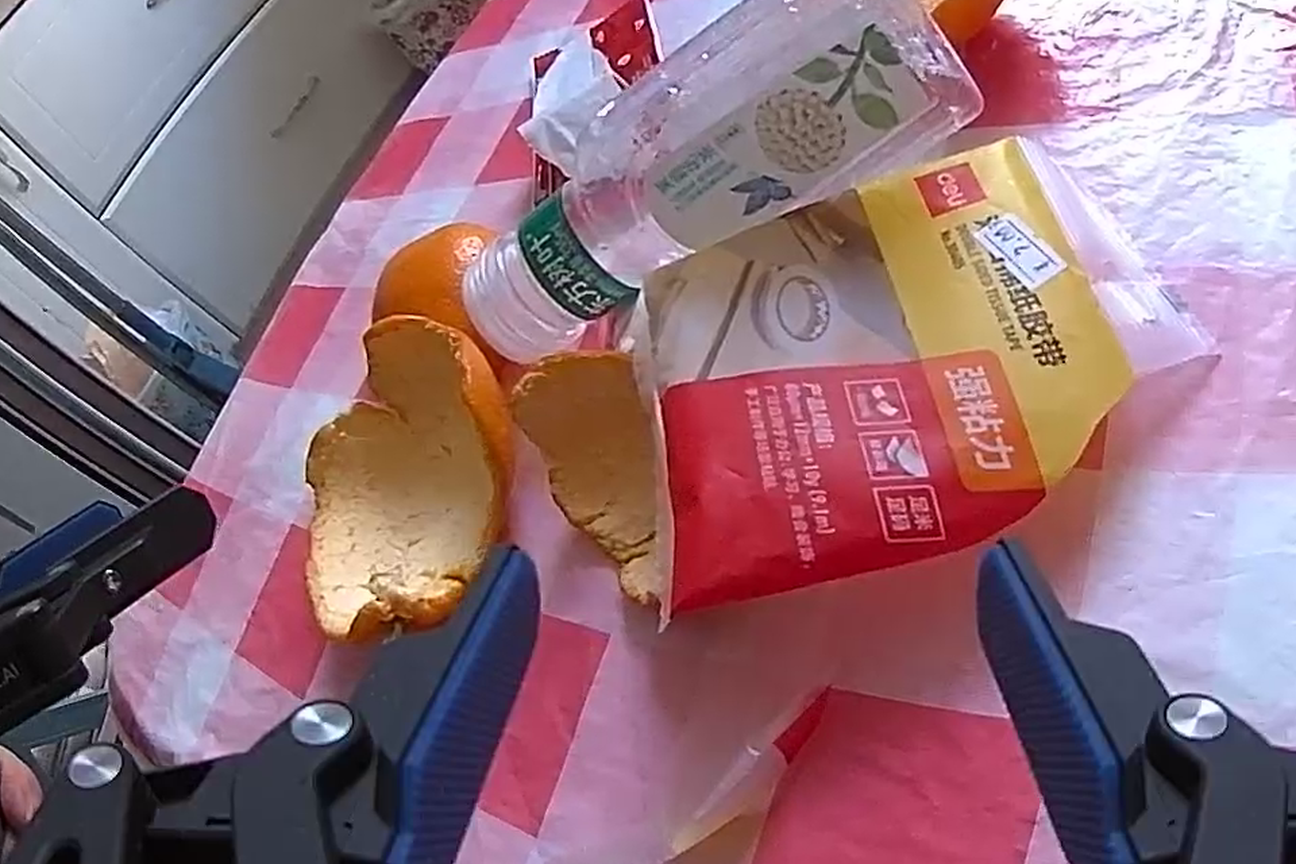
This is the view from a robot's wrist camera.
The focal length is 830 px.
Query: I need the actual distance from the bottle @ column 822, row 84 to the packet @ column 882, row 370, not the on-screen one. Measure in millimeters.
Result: 75 mm
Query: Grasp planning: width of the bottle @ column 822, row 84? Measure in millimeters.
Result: 50 mm
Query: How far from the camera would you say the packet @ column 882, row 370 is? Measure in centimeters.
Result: 17.6 cm
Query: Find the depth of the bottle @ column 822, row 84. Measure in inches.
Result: 7.8 in
